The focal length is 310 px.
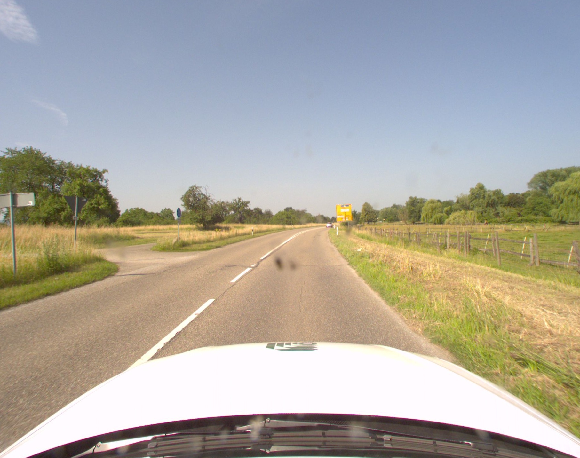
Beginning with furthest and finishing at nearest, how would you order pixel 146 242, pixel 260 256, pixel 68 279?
1. pixel 146 242
2. pixel 260 256
3. pixel 68 279

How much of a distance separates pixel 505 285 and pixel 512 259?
35.9ft

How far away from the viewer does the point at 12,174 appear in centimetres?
5164

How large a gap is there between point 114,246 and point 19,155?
44619mm

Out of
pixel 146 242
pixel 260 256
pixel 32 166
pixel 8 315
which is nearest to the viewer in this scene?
pixel 8 315

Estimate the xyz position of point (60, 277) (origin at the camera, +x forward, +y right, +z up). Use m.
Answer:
(8.34, -6.20, -1.29)

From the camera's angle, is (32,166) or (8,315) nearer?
(8,315)

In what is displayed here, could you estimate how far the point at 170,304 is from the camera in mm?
5891

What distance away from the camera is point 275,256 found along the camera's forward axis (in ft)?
49.2

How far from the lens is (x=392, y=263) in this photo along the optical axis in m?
10.5

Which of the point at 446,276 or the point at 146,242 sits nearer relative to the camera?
the point at 446,276

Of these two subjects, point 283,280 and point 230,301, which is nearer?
point 230,301

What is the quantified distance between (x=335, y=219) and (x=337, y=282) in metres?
56.2

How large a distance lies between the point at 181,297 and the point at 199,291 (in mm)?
656

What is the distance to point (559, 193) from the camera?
78.0 meters

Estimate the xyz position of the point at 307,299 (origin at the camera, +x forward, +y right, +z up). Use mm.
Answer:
(6474, 362, -1439)

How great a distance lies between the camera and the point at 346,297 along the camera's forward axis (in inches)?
259

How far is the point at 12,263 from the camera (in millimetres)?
7563

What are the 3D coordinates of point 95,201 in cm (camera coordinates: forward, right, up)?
(3460, -2198, 310)

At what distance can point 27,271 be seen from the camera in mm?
8094

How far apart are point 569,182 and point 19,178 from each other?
380 feet

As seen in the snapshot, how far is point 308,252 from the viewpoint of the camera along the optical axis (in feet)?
56.8

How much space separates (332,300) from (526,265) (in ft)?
45.2
